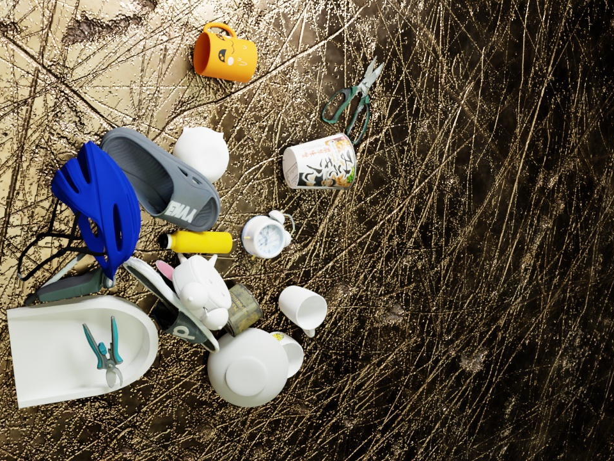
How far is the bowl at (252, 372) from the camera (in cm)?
124.8
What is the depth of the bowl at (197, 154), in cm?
113.8
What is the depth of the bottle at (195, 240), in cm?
117.4
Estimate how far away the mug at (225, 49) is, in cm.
110.3
